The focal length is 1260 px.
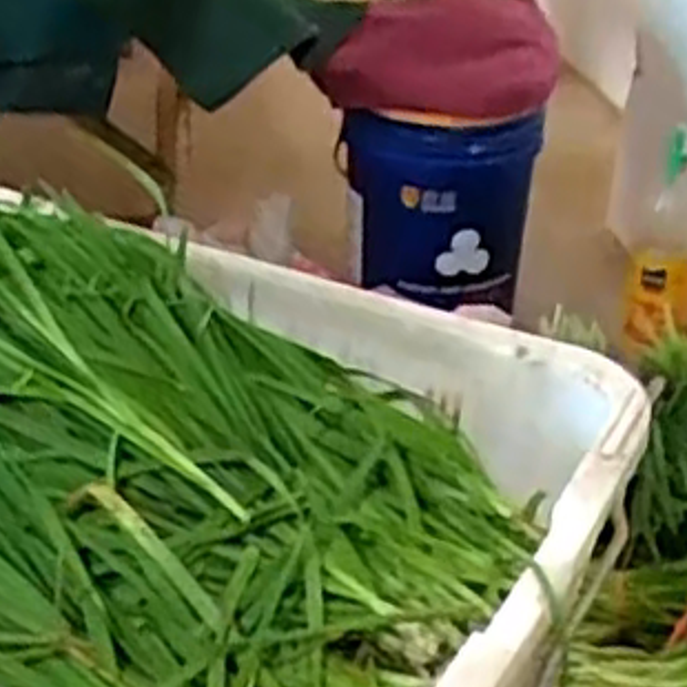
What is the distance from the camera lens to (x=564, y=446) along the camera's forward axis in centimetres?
90.2

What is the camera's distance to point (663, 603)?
1271 mm

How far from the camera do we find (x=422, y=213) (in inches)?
70.90

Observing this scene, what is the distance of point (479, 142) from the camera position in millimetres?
1803

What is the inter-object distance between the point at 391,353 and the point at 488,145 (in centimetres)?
93.6

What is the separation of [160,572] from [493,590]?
0.654 feet

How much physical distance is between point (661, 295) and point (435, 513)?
118.5 cm

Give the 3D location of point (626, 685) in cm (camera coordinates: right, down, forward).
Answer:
(23.4, 28.3, 108.5)

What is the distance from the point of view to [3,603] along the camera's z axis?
667mm

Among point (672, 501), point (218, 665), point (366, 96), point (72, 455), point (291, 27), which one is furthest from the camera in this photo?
point (366, 96)

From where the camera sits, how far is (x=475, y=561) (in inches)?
29.95

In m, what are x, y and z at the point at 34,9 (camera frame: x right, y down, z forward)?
(-0.364, -0.393, 1.451)

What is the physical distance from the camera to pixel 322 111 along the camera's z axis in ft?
5.693

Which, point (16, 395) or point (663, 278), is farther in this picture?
point (663, 278)

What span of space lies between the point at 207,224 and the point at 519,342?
120.5cm

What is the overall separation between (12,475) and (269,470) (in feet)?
0.480

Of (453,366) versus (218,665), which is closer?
(218,665)

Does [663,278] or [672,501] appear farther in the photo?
[663,278]

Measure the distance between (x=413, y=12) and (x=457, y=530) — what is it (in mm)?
966

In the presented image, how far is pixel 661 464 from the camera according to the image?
139.0cm

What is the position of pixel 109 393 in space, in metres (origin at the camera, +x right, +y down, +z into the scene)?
(-0.140, 0.030, 0.753)

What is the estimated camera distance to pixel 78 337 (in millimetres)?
781

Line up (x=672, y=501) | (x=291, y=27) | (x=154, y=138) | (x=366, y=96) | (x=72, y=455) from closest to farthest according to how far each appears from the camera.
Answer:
(x=72, y=455), (x=672, y=501), (x=291, y=27), (x=366, y=96), (x=154, y=138)
